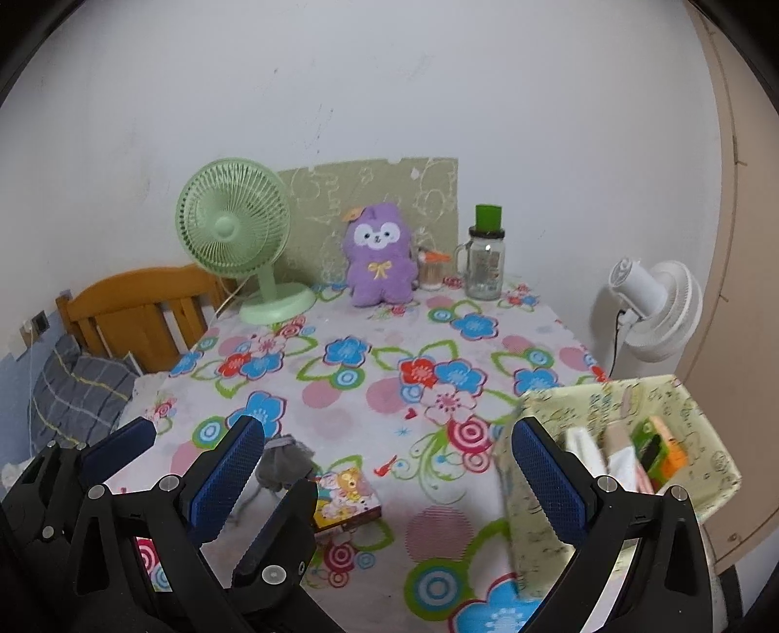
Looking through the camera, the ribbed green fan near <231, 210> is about 41 centimetres away.
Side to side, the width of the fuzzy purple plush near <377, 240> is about 13 centimetres.
